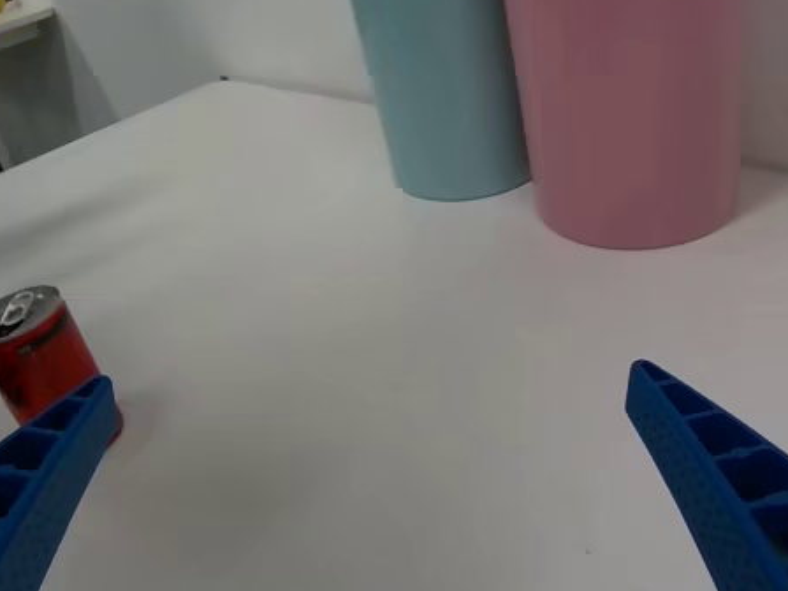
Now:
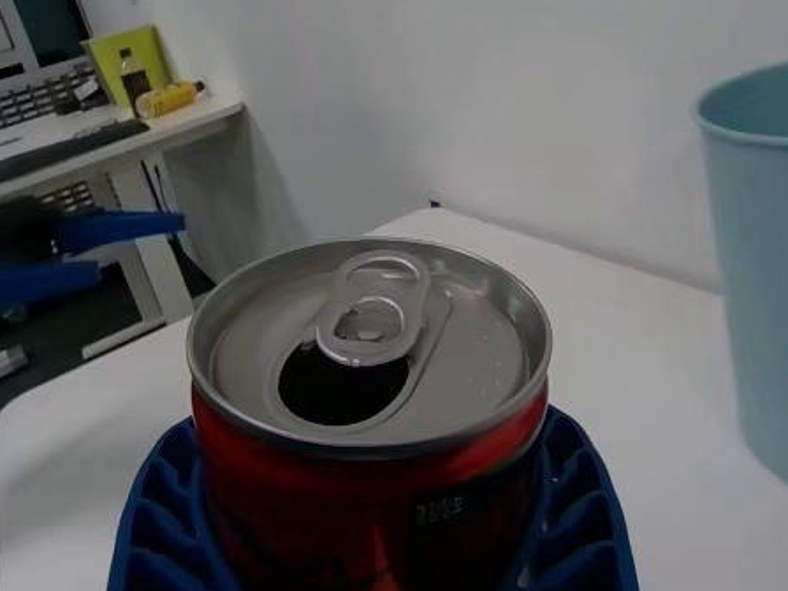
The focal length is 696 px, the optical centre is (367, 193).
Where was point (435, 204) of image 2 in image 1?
[223, 78]
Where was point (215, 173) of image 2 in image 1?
[32, 86]
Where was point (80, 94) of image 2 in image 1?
out of view
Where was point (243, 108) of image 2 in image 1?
[53, 13]
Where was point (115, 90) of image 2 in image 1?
out of view
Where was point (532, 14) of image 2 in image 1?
out of view
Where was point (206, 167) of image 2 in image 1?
[22, 82]
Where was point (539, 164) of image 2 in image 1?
[292, 27]
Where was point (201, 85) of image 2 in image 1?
out of view
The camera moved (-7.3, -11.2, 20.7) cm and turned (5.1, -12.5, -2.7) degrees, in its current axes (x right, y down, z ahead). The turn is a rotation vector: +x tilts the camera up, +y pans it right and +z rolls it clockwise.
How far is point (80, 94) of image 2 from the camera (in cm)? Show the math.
Same point in image 1: out of view, so can't triangulate
Depth: about 237.3 cm
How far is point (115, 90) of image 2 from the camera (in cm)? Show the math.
Same point in image 1: out of view, so can't triangulate
Depth: about 207.6 cm
